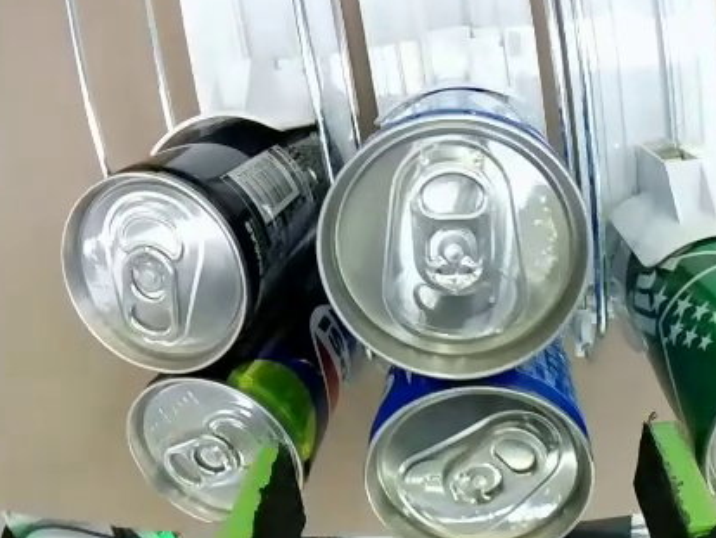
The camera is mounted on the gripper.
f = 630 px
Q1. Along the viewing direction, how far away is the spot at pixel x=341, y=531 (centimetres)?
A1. 33

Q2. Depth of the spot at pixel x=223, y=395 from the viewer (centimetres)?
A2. 16

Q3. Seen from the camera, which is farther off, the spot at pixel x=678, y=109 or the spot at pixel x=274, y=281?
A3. spot at pixel x=678, y=109

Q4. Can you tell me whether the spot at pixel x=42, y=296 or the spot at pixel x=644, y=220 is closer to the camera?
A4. spot at pixel x=644, y=220

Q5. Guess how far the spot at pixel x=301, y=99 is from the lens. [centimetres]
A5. 24

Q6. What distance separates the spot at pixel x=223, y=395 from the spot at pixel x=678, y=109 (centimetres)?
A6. 20

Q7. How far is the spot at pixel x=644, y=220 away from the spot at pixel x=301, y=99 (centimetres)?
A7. 14

